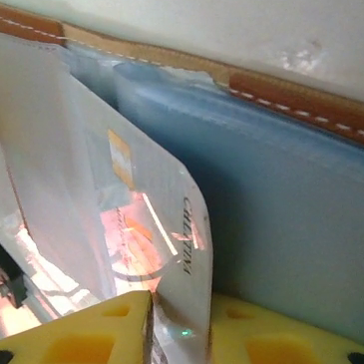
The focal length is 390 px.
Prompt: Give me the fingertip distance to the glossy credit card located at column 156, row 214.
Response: 2.8 centimeters.

